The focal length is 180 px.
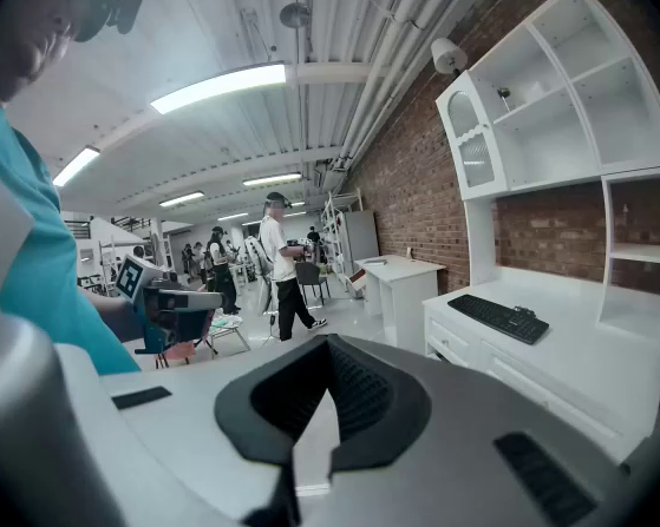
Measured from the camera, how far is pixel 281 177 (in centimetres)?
327.5

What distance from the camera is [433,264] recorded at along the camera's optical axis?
5.400 ft

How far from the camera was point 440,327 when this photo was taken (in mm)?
755

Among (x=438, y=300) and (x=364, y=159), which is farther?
(x=364, y=159)

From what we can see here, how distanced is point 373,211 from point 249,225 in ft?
10.513

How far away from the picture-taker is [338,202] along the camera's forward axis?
358.8cm

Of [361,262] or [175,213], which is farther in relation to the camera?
[175,213]

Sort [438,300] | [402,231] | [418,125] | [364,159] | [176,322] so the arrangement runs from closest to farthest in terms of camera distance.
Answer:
1. [176,322]
2. [438,300]
3. [418,125]
4. [402,231]
5. [364,159]

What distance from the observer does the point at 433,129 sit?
117.9 centimetres

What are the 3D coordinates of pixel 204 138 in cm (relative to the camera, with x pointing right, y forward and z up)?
(-183.7, 192.0, 180.4)

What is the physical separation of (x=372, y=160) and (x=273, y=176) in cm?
194.7

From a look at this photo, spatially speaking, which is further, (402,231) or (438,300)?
(402,231)

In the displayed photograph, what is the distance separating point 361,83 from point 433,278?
2296 millimetres

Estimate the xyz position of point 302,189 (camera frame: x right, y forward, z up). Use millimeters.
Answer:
(-684, 4253, 1876)

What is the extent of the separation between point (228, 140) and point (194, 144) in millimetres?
541

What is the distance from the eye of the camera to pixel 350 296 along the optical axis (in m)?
3.403

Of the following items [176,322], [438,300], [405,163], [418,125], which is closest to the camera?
[176,322]

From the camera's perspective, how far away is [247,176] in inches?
134.00

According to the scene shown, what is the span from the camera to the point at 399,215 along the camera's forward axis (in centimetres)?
217.0

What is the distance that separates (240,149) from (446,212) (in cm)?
320.9

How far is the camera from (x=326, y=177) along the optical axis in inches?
155.19

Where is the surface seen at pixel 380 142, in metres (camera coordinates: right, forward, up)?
(0.724, 2.132, 1.681)

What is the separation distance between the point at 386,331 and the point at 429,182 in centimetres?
158.6
